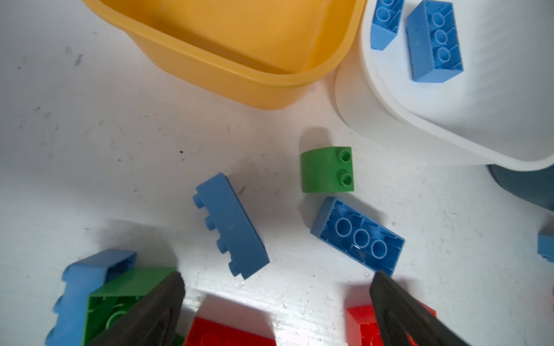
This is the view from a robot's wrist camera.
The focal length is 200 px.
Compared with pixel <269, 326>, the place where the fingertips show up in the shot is higher.
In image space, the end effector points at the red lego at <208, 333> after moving down.
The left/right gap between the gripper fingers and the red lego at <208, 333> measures 4.5cm to the left.
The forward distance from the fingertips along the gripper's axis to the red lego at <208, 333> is 1.1cm.
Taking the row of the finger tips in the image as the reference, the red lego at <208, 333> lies below it.
